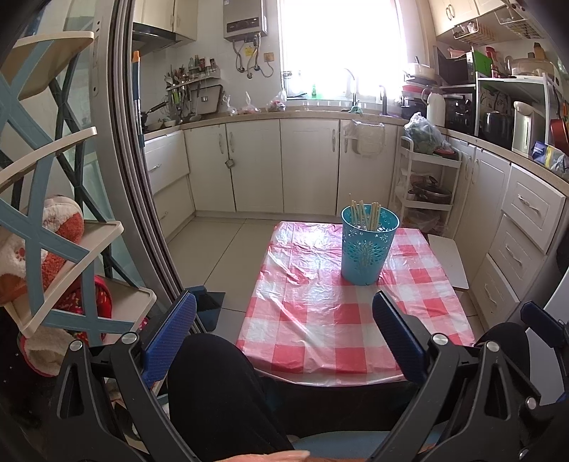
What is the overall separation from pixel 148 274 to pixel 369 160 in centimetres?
131.1

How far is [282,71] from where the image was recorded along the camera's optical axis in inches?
58.61

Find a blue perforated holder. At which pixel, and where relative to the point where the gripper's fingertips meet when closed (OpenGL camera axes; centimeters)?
(368, 247), offset (17.3, 0.2, -29.0)

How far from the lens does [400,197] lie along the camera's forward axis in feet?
3.785

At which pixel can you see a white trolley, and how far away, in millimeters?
(425, 184), 1117 millimeters

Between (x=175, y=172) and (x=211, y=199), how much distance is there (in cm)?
36.8

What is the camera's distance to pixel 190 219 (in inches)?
65.78

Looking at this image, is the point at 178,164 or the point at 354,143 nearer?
the point at 354,143

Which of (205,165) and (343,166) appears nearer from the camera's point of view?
(343,166)

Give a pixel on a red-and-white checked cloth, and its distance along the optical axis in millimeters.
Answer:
(320,320), 411 millimeters

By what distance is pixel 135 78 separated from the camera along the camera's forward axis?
1.259 feet

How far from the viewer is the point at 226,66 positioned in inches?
58.42

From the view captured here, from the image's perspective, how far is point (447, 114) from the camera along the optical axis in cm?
103.1

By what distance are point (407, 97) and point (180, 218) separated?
6.593ft

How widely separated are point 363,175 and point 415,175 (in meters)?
0.344

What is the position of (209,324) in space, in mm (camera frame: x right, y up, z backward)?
(-313, -399, -837)

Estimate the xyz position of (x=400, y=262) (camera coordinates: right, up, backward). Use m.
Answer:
(0.330, -0.088, -0.546)

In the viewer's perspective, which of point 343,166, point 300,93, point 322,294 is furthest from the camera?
point 300,93

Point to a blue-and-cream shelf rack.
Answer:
(37, 233)

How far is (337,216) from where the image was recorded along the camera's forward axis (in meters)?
1.522

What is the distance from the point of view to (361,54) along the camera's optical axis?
4.348ft
